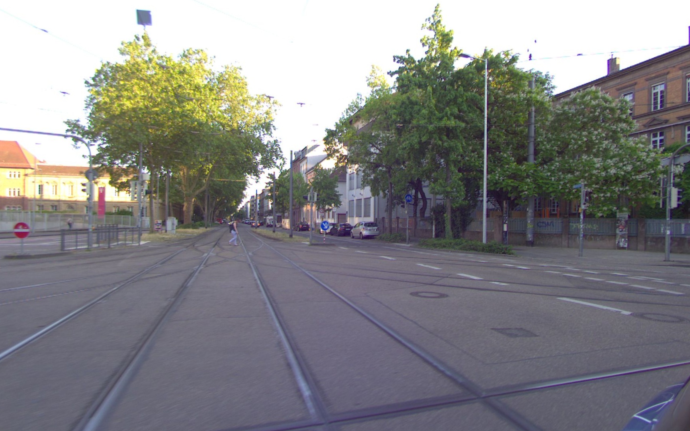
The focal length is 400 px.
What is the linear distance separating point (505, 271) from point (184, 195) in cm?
3991

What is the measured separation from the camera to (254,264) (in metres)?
13.5

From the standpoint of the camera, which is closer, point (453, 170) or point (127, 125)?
point (453, 170)

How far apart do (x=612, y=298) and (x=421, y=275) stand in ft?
14.1

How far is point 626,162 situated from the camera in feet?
71.1

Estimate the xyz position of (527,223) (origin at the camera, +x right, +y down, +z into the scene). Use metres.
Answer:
(11.47, 0.50, 25.75)

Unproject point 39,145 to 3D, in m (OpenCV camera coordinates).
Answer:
(-30.55, -6.77, 38.62)

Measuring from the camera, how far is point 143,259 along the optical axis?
1489 cm

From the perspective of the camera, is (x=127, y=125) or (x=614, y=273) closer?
(x=614, y=273)

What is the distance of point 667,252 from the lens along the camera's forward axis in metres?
20.5

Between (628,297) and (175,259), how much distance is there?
14.0 metres

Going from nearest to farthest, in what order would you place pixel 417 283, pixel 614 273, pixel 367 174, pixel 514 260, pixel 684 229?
pixel 417 283 < pixel 614 273 < pixel 514 260 < pixel 684 229 < pixel 367 174

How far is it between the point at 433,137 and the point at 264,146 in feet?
112

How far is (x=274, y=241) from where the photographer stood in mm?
28428

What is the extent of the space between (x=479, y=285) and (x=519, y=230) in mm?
18174

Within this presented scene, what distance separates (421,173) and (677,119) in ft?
78.6

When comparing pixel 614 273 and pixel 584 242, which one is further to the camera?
pixel 584 242

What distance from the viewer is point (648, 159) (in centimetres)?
2137

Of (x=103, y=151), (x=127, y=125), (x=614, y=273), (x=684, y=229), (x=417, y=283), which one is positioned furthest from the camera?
(x=127, y=125)

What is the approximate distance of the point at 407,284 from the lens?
9.45 meters

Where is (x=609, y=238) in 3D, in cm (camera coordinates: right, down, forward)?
(1508, 129, 2349)

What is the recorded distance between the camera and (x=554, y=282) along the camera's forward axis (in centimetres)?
1025

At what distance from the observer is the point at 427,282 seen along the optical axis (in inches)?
389
